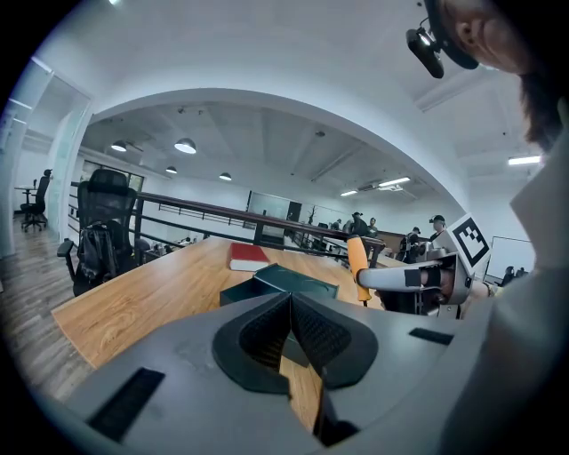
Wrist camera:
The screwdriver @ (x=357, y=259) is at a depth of 0.2 meters.
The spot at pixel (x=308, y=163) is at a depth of 4.8 meters.
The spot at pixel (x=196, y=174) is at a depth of 4.9 meters.
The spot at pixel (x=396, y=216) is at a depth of 4.4 meters.
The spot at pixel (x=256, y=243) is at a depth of 1.1 meters.
